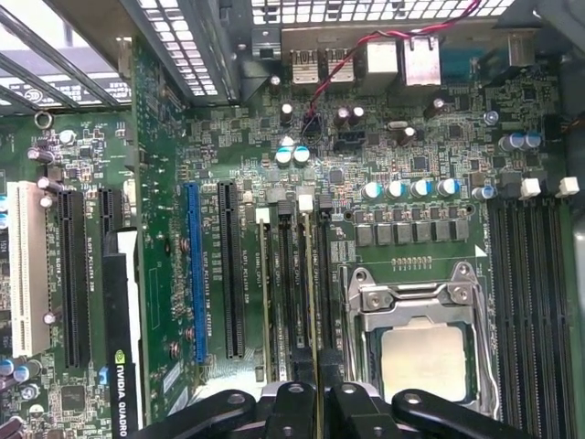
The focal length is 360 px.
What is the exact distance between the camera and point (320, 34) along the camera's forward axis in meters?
0.16

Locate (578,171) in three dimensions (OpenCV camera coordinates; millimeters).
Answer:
(155, -29, 193)

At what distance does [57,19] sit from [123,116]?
0.08 meters

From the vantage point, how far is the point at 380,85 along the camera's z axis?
0.18m

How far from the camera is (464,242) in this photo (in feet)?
0.64

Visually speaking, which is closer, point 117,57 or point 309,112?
point 117,57

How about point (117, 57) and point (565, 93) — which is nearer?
point (117, 57)

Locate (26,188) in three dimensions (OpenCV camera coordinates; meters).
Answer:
(-0.130, -0.018, 0.176)

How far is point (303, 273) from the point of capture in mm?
184

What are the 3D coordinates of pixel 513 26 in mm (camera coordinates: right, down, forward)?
(105, -93, 168)

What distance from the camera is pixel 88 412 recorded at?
18.7cm

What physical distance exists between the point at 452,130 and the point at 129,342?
0.607 feet

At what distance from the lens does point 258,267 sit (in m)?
0.19

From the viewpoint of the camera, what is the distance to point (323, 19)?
0.515 feet

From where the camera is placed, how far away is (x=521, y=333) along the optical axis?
0.19 meters

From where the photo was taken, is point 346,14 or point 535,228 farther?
point 535,228

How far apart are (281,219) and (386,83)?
86mm

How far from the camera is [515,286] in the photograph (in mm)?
194

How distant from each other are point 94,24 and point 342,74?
0.11m

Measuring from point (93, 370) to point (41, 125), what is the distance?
5.22 inches

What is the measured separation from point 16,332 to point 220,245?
105 millimetres
